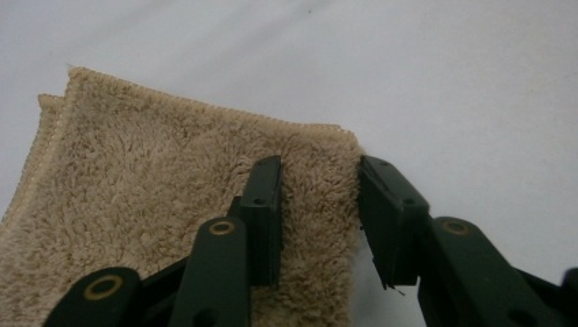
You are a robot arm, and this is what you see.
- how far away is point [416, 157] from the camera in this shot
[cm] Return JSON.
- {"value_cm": 12.5}
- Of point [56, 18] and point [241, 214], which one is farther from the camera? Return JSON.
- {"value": "point [56, 18]"}
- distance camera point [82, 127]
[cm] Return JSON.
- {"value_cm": 10.1}
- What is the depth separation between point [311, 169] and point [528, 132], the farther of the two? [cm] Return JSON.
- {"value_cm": 3.3}
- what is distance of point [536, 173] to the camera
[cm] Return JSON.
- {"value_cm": 11.9}
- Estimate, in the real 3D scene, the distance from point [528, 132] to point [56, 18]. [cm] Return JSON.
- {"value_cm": 25.3}
